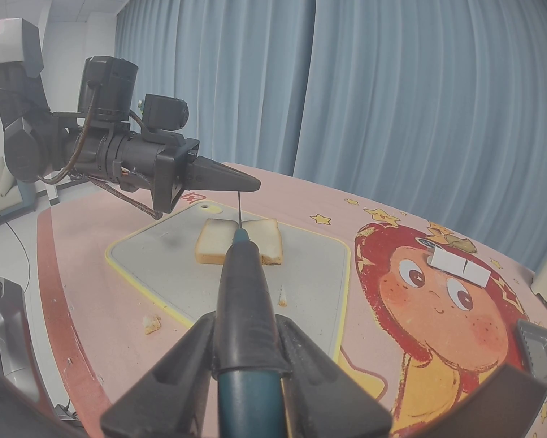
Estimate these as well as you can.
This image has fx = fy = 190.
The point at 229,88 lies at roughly 111 cm from the camera.
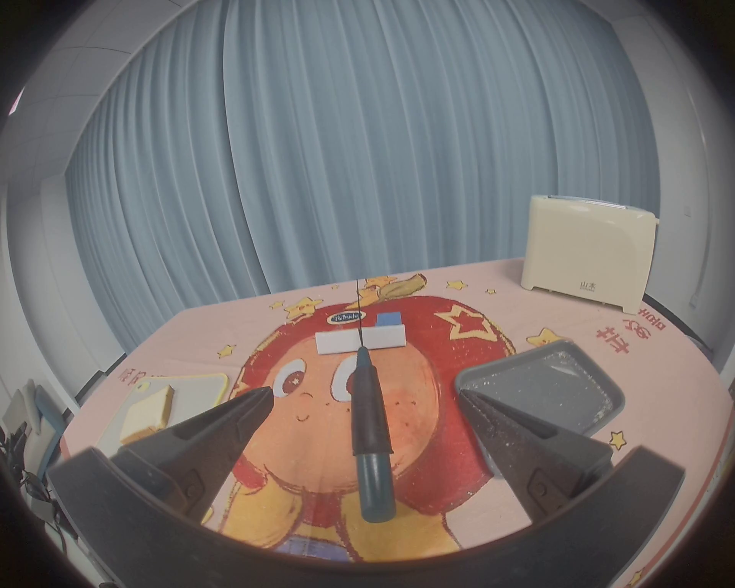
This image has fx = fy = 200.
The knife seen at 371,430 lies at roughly 11 cm from the camera.
